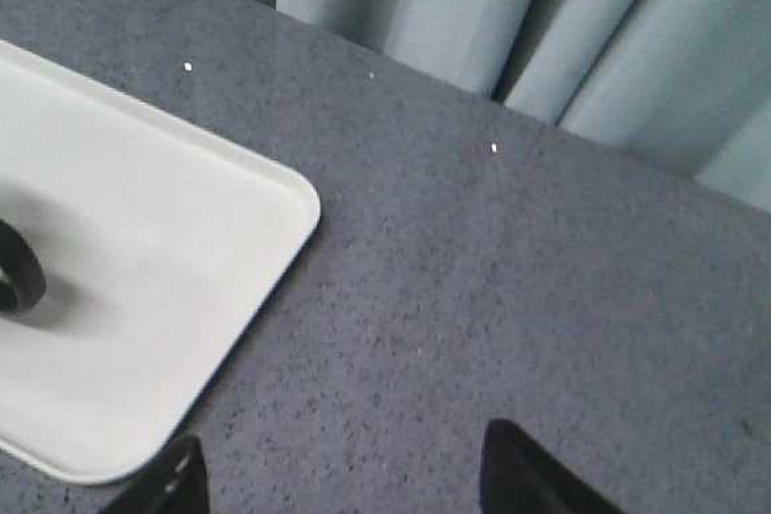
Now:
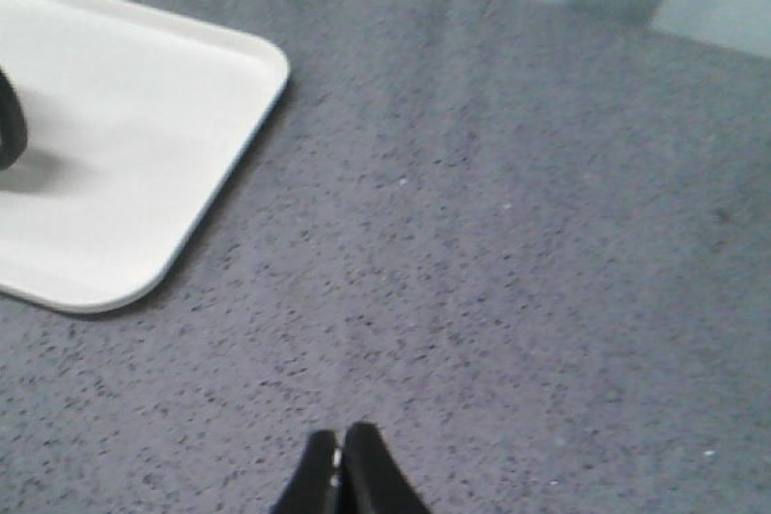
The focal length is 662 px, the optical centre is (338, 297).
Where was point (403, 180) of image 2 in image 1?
[420, 347]
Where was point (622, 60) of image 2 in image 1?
[667, 222]
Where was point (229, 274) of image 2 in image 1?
[230, 444]
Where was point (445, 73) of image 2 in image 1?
[481, 221]
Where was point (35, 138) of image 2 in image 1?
[57, 263]
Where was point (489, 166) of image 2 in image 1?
[511, 340]
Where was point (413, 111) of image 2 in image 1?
[442, 264]
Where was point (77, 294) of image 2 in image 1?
[75, 456]
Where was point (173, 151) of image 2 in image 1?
[195, 291]
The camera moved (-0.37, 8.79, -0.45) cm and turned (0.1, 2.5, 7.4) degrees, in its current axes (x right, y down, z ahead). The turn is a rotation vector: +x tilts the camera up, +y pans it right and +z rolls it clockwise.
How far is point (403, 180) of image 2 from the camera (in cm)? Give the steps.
In image 1: (420, 347)
Lens distortion: small
Without the rotation = (420, 347) rotated by (-0.1, -2.5, -7.4) degrees = (397, 339)
Disparity in y = 339 - 180 = 159 px
Pixels from centre = 339 - 297 = 42 px
Depth = (focal length * move down - pixels from centre * move ahead) / disparity = (662 * 8.79 - 42 * (-0.45)) / 159 = (5818.98 - (-18.9)) / 159 = 5837.88 / 159 = 36.7 cm
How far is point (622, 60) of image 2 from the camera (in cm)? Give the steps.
In image 1: (667, 222)
Lens distortion: small
Without the rotation = (667, 222) rotated by (-0.1, -2.5, -7.4) degrees = (620, 186)
Disparity in y = 186 - 60 = 126 px
Pixels from centre = 186 - 297 = -111 px
Depth = (focal length * move down - pixels from centre * move ahead) / disparity = (662 * 8.79 - (-111) * (-0.45)) / 126 = (5818.98 - 49.95) / 126 = 5769.03 / 126 = 45.8 cm
